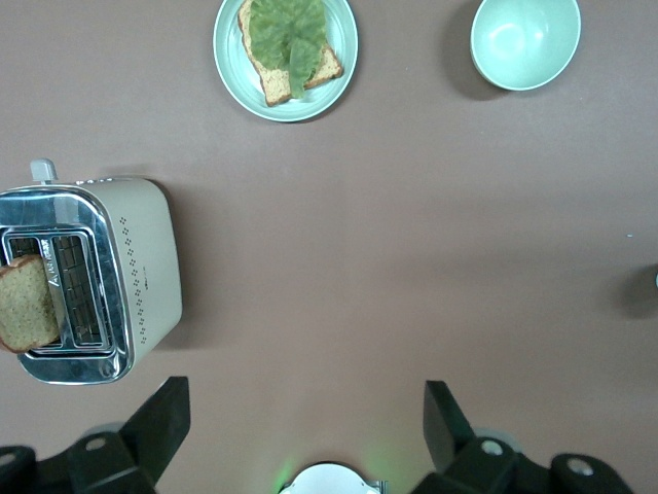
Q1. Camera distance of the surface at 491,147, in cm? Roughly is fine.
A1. approx. 58 cm

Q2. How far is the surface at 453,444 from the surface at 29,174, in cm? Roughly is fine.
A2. approx. 74 cm

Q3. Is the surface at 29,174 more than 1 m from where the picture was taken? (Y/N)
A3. N

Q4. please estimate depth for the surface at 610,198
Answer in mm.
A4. approx. 593 mm

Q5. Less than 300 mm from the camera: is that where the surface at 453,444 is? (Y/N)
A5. Y

